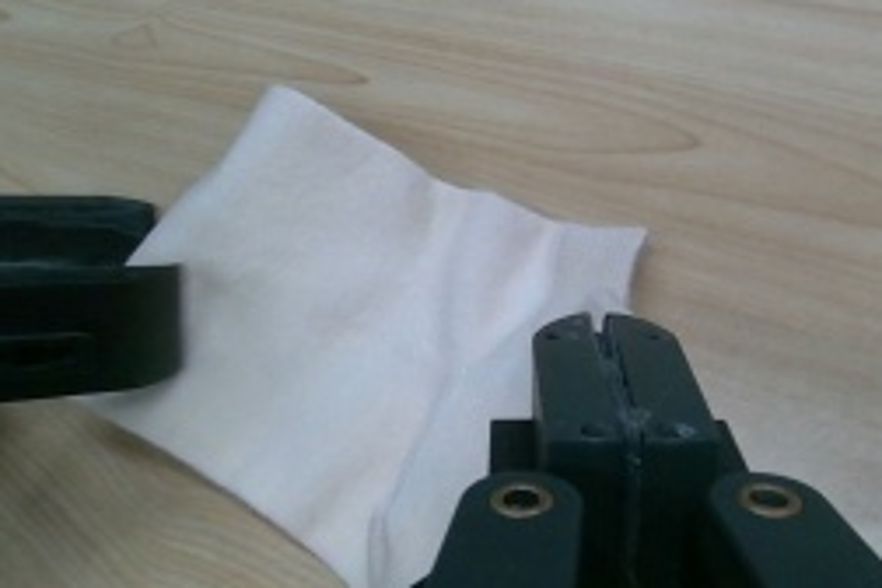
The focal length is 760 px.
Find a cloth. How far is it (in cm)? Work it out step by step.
Location: (376, 278)
Opposite edges: (230, 488), (447, 187)
Span in the image = sqrt((447 - 230)^2 + (488 - 187)^2) = 371 px
Physical span: about 8.0 cm
Depth = focal length * physical span / span in the image = 760 * 8.0 / 371 = 16.4 cm
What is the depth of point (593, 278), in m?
0.156
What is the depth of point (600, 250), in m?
0.161
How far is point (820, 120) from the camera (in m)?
0.167
